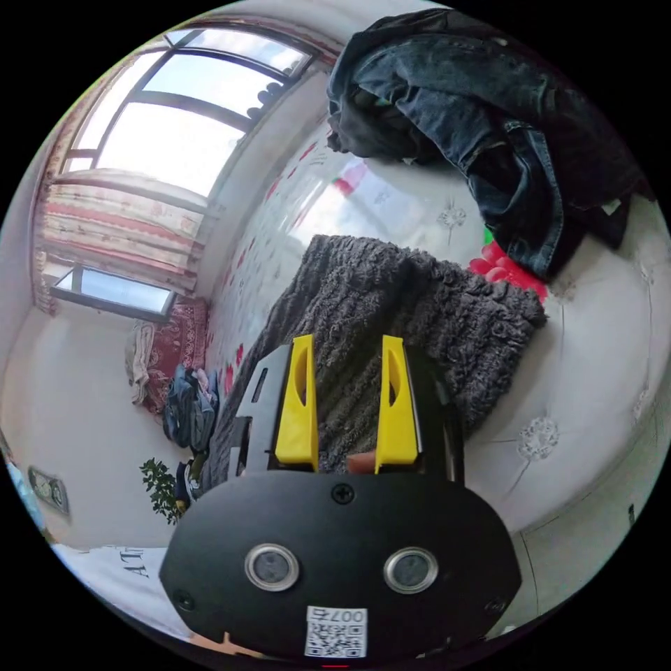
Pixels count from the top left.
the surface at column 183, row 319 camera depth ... 61.0 in.
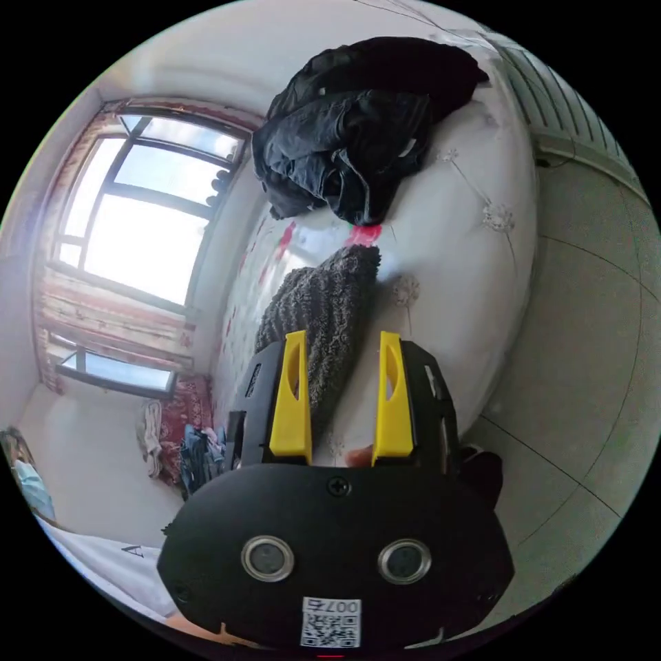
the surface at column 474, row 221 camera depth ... 5.4 in.
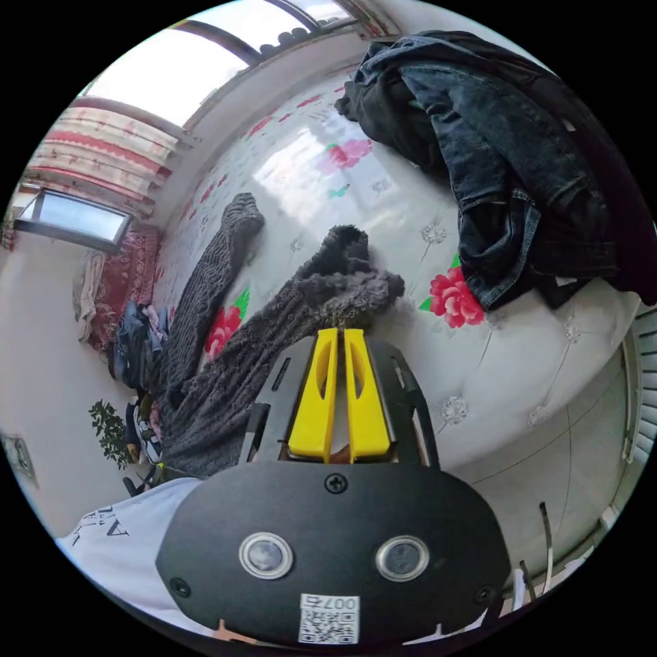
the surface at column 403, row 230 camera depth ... 10.1 in.
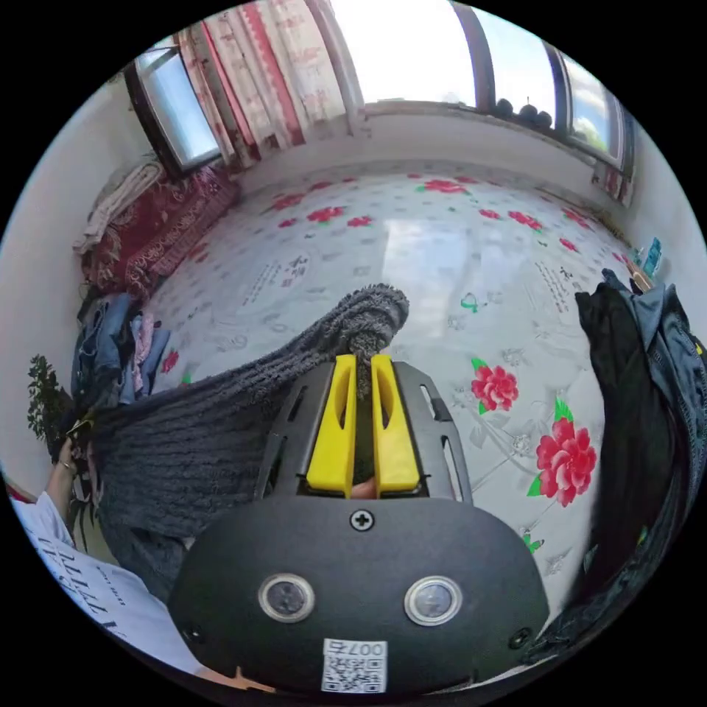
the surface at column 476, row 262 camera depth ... 16.7 in.
